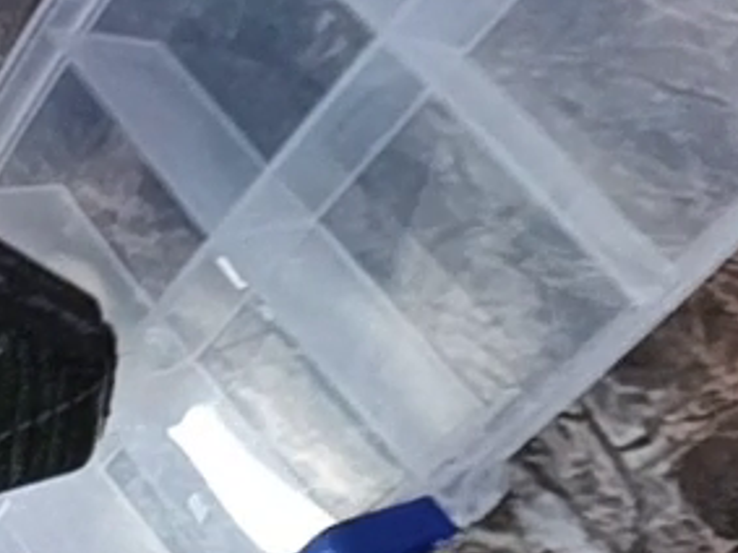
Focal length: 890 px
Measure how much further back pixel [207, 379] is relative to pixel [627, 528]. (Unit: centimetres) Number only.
2.0
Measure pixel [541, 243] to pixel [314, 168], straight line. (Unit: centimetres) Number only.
2.7
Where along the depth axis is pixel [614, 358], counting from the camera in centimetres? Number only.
8.6
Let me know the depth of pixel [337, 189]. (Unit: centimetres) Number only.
9.9
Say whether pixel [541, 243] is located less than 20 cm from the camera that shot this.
yes
